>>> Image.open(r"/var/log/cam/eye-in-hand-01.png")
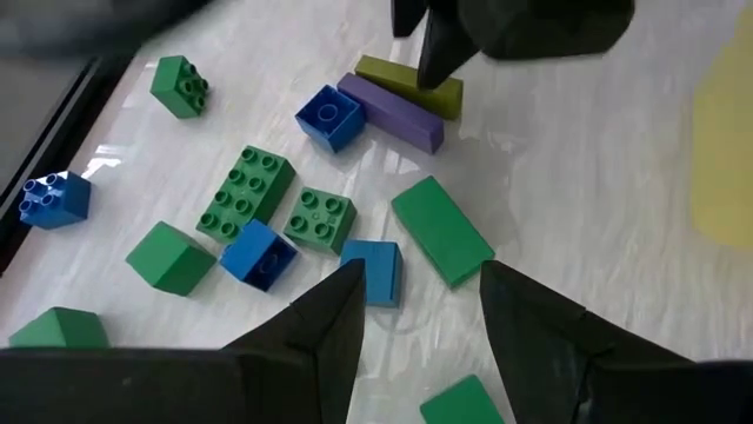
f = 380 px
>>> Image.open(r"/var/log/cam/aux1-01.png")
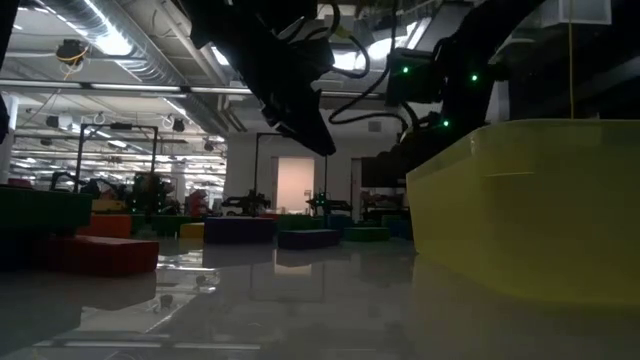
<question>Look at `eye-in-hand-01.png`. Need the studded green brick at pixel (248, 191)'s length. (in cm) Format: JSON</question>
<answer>{"value_cm": 6.1}</answer>
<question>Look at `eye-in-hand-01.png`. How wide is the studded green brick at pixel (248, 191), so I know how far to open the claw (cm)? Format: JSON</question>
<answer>{"value_cm": 3.6}</answer>
